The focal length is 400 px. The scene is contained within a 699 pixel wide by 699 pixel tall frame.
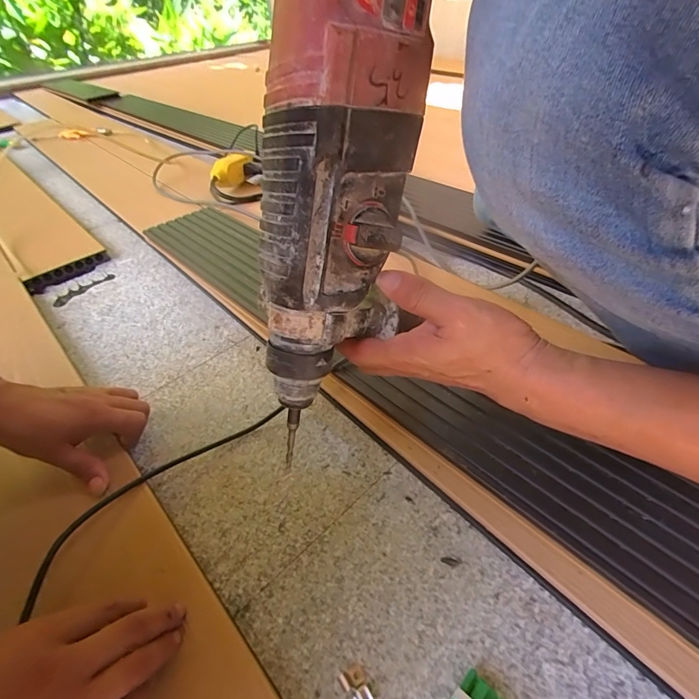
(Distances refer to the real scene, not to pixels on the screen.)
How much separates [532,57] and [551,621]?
37.6 centimetres

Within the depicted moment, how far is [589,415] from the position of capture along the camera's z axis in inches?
9.29

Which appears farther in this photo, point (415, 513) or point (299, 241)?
point (415, 513)

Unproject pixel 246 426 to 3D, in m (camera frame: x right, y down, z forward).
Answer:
(-0.123, 0.092, 0.480)

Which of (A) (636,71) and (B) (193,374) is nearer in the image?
(A) (636,71)

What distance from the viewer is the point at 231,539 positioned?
38.1 centimetres

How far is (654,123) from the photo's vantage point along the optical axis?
130 mm

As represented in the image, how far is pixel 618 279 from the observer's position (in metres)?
0.183

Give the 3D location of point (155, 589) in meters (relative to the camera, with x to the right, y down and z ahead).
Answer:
(-0.156, 0.192, 0.322)

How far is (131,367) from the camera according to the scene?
569 mm

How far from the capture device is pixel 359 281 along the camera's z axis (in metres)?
0.271

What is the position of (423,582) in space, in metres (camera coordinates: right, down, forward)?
(0.064, 0.200, 0.344)

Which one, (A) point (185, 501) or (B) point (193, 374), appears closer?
(A) point (185, 501)

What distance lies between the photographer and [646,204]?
145 mm

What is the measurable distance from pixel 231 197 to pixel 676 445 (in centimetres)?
94.1

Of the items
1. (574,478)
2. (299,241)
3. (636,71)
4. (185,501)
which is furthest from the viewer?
(185,501)

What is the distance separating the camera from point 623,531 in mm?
322

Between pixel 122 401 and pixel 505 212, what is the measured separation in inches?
16.68

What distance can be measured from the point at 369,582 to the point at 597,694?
0.176 meters

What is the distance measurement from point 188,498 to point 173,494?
2.0 centimetres

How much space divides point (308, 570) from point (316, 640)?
0.174 ft

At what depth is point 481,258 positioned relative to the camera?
675 mm

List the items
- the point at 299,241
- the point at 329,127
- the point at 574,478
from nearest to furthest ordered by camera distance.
1. the point at 329,127
2. the point at 299,241
3. the point at 574,478
